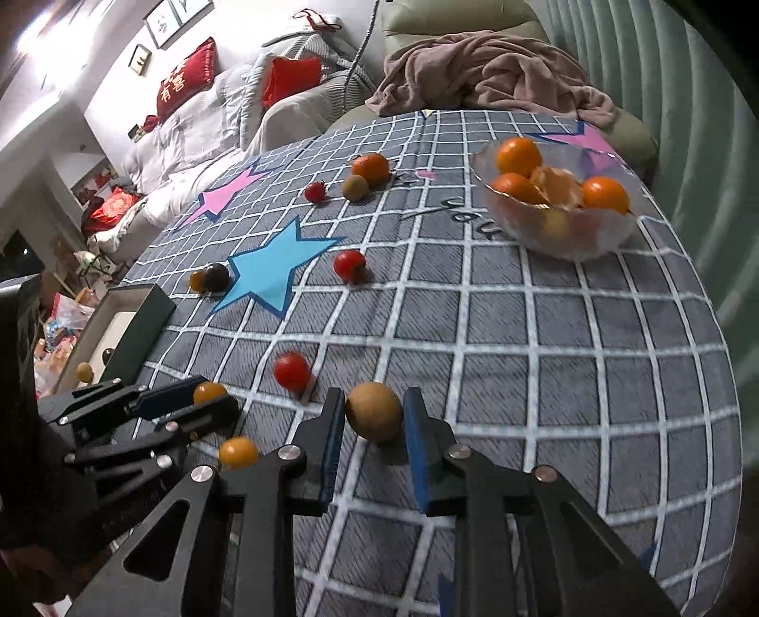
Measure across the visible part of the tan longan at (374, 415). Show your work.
Real size: about 2.8 cm
Edge pixels: (374, 381), (374, 443)
Size in pixels = 443 - 381 = 62 px
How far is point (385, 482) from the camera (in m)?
0.117
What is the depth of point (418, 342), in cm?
15.6
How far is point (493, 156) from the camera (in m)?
0.181
